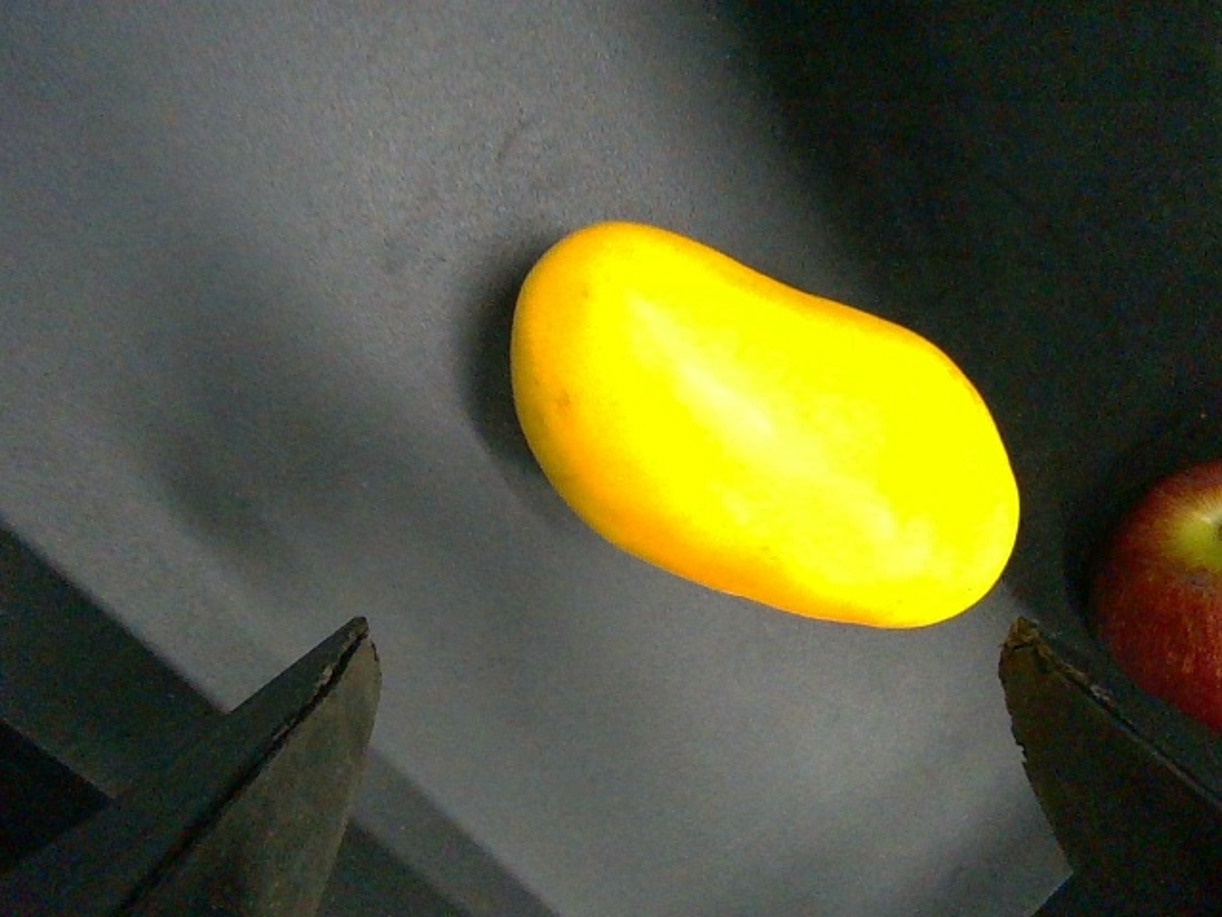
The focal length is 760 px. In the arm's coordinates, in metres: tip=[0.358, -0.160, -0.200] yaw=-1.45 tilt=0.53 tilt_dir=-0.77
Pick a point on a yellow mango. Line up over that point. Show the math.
Yellow mango: at (774, 444)
Where the gripper would land: (513, 512)
Gap right in the picture ~ 0.026 m
Gap up in the picture ~ 0.022 m
Picture right, in the arm's axes = (cos(yaw), sin(yaw)) = (cos(-1.45), sin(-1.45)) = (0.121, -0.993)
Picture up, in the arm's axes = (-sin(yaw), cos(yaw)) = (0.993, 0.121)
Move = gap right * picture right + gap up * picture up = 0.026 * (0.121, -0.993) + 0.022 * (0.993, 0.121) = (0.025, -0.023) m
New position = tip + move = (0.358, -0.160) + (0.025, -0.023) = (0.383, -0.183) m
Length of the move = sqrt(0.025**2 + (-0.023)**2) = 0.034 m
Already lined up (within 0.02 m)? 0.034 >= 0.02, so no
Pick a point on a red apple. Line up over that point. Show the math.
Red apple: at (1156, 583)
Where the gripper would land: (513, 512)
Gap right in the picture ~ 0.151 m
Gap up in the picture ~ -0.020 m
Picture right, in the arm's axes = (cos(yaw), sin(yaw)) = (cos(-1.45), sin(-1.45)) = (0.121, -0.993)
Picture up, in the arm's axes = (-sin(yaw), cos(yaw)) = (0.993, 0.121)
Move = gap right * picture right + gap up * picture up = 0.151 * (0.121, -0.993) + (-0.020) * (0.993, 0.121) = (-0.002, -0.152) m
New position = tip + move = (0.358, -0.160) + (-0.002, -0.152) = (0.356, -0.312) m
Length of the move = sqrt((-0.002)**2 + (-0.152)**2) = 0.152 m
Already lined up (within 0.02 m)? 0.152 >= 0.02, so no
